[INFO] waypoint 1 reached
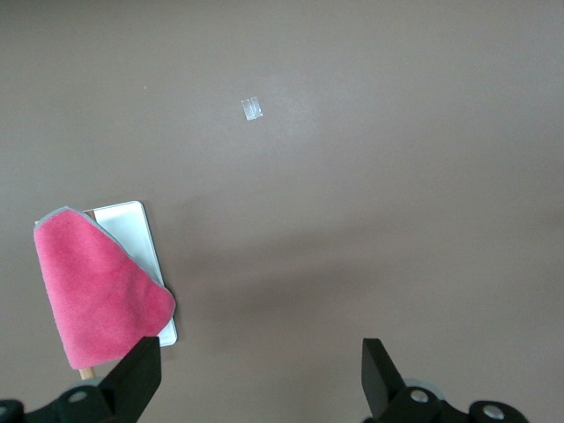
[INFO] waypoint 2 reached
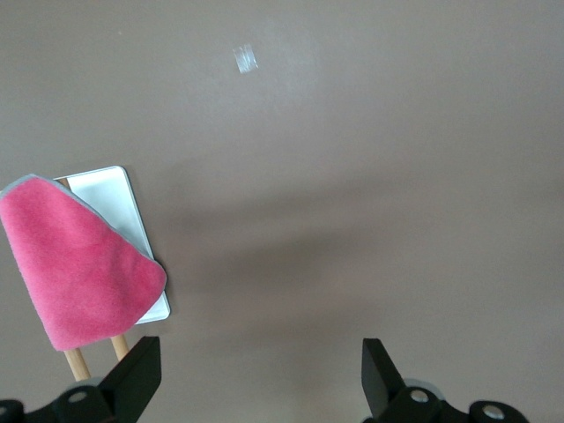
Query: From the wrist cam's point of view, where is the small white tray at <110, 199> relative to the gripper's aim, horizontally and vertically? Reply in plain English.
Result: Go 23.6 cm left and 5.8 cm up.
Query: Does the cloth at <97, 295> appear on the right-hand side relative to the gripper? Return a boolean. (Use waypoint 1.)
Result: false
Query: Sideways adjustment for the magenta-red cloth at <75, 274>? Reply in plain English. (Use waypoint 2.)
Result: Best guess: 22.7 cm left.
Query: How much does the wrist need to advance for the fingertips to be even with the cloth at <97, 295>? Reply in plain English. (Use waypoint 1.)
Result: Roughly 25.6 cm.
